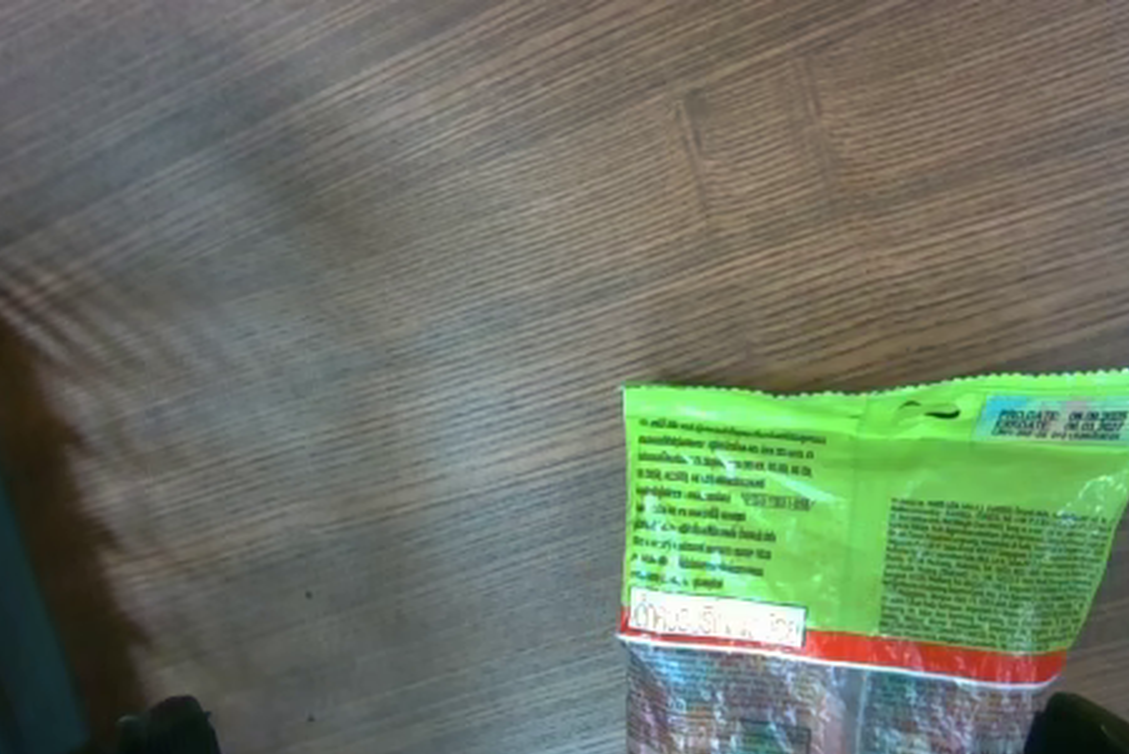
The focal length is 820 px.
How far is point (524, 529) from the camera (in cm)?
26.4
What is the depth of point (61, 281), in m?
0.275
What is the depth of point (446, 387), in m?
0.262
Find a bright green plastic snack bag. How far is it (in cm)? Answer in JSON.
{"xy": [872, 529], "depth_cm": 22.1}
